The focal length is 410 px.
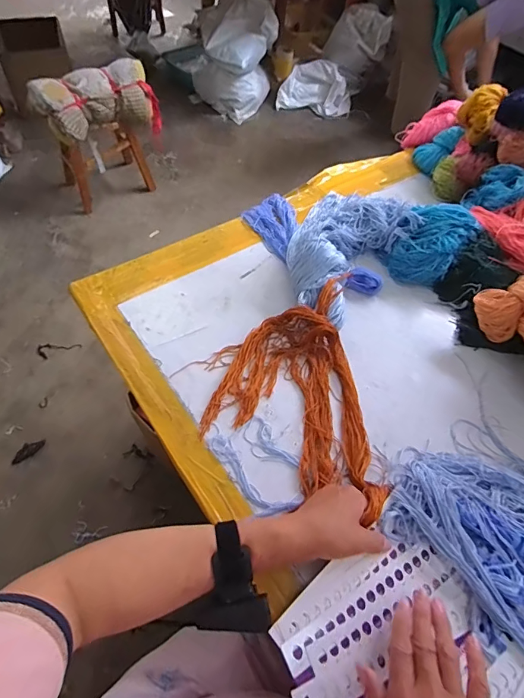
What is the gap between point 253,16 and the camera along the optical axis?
85.09 inches

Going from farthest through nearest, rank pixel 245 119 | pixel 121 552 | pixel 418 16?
pixel 245 119 > pixel 418 16 > pixel 121 552

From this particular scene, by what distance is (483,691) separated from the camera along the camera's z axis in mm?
359

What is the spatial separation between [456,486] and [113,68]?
5.695 ft

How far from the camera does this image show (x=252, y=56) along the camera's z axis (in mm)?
2141

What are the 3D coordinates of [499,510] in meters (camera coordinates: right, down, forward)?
(0.286, 0.194, 0.496)

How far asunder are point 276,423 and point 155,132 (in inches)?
59.99

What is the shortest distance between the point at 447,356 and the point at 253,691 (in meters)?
0.521

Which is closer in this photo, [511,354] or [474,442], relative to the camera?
[474,442]

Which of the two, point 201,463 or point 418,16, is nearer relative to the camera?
point 201,463

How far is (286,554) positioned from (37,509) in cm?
97.8

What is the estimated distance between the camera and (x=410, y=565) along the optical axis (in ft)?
1.507

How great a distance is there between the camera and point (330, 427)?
0.557 metres

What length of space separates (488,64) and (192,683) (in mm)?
2548

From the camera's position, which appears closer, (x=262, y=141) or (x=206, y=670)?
(x=206, y=670)

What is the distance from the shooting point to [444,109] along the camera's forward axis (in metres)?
0.937

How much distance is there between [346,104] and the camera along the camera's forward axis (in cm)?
241.2

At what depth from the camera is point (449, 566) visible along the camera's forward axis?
1.527ft

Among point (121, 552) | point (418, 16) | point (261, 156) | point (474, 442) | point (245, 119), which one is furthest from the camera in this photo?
point (245, 119)

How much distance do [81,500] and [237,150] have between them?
69.30 inches

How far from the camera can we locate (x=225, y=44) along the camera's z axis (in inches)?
82.27

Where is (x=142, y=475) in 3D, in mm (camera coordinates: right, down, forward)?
(-333, 353, 1152)

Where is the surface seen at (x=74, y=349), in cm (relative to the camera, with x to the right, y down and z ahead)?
(-63.4, 0.3, 139.5)
